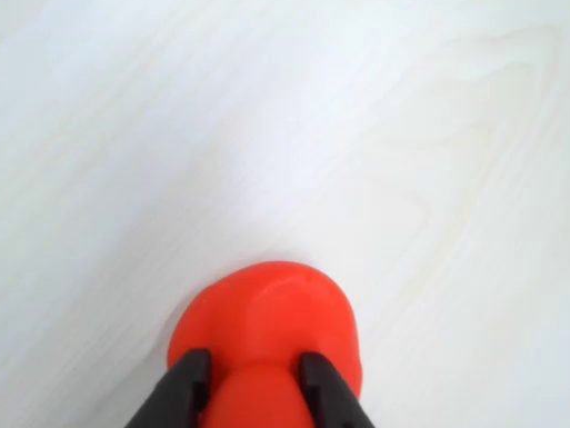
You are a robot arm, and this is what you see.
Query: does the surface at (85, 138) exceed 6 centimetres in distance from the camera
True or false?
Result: true
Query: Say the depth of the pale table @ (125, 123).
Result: ~13.7 centimetres
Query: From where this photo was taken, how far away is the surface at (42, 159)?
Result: ~12.7 centimetres
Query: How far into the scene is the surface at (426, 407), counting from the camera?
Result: ~15.1 centimetres
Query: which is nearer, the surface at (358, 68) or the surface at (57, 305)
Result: the surface at (57, 305)
